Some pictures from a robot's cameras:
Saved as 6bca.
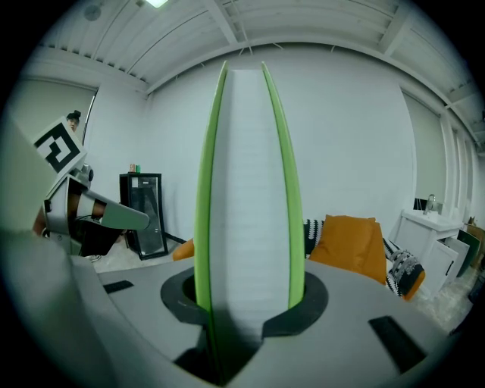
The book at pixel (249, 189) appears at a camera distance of 6.8 cm.
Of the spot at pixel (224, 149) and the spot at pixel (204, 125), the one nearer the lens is the spot at pixel (224, 149).
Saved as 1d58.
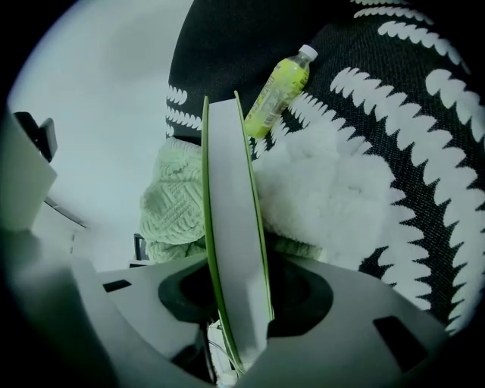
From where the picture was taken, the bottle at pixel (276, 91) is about 16.6 cm away.
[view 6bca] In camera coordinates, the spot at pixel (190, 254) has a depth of 68.0 cm.
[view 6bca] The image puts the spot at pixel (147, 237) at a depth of 113.9 cm.
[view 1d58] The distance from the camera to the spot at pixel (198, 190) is 25.0 cm.
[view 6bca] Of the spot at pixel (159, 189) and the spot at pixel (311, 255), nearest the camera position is the spot at pixel (311, 255).
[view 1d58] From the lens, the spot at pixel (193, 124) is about 30.3 cm away.
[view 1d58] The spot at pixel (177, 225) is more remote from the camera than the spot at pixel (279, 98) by 5.4 cm.
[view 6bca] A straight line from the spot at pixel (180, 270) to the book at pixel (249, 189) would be 7.1 cm long.
